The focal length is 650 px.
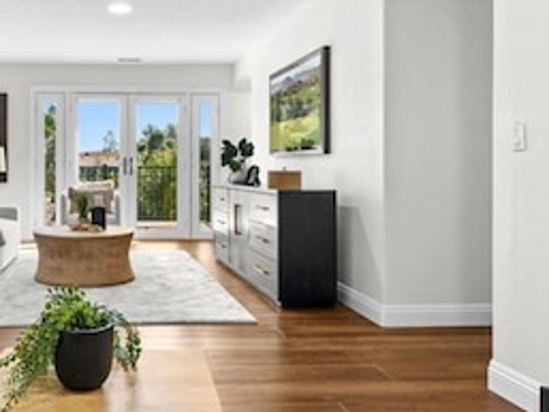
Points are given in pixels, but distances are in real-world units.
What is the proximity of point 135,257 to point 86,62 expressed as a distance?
112 inches

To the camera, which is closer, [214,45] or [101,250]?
[101,250]

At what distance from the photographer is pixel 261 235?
16.4 feet

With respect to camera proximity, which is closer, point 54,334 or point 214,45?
point 54,334

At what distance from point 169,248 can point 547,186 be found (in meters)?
5.38

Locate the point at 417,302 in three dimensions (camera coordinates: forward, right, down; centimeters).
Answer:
(415, 80, 55)

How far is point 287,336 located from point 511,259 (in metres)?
1.34

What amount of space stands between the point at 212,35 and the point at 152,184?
256 cm

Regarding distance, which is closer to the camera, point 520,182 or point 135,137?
point 520,182

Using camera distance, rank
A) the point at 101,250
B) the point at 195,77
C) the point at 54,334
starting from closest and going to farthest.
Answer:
the point at 54,334 → the point at 101,250 → the point at 195,77

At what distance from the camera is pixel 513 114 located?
9.48ft

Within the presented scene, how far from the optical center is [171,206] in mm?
8502

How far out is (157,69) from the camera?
27.2ft

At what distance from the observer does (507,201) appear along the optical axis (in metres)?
2.97

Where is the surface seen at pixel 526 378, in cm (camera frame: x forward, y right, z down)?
(289, 95, 67)

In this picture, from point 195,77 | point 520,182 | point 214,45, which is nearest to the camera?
point 520,182

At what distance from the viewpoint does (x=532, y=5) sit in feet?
8.98

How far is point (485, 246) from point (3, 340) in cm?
288

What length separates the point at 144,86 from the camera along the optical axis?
325 inches

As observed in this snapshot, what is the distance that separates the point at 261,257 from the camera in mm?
4991

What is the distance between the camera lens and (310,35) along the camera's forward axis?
211 inches

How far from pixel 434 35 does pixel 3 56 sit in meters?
5.27

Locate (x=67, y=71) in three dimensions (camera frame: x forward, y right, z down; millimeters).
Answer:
(7956, -2689, -1753)
